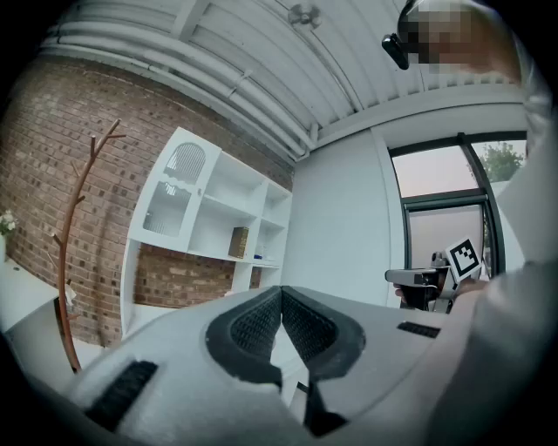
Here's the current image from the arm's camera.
which one is more distant the book located at [237, 243] or the point at [275, 240]
Use a full sentence.
Between the book located at [237, 243] and the point at [275, 240], the more distant from the lens is the point at [275, 240].

How far apart, point to point, are the book located at [237, 243] and the point at [196, 291]? Reply in plain English.
Straight-line distance, the book located at [237, 243] to the point at [196, 291]: 49.9 cm.

Now find how far the point at [275, 240] is from the point at [177, 118]. Reply in plain English.
Straight-line distance, the point at [177, 118] to the point at [275, 240]: 137.6 cm.

quick check: the point at [240, 145] or the point at [177, 118] closer to cam? Use a full sentence.
Comparing the point at [240, 145] and the point at [177, 118], the smaller distance from the camera belongs to the point at [177, 118].

In terms of distance from the camera, does the point at [388, 232] exceed the point at [336, 263]?
no

The point at [336, 263] to the point at [240, 145], how far? Use a full sentence.
Between the point at [336, 263] and the point at [240, 145], the distance is 144.7 cm.

The point at [196, 291]: less than 40 cm from camera?
no

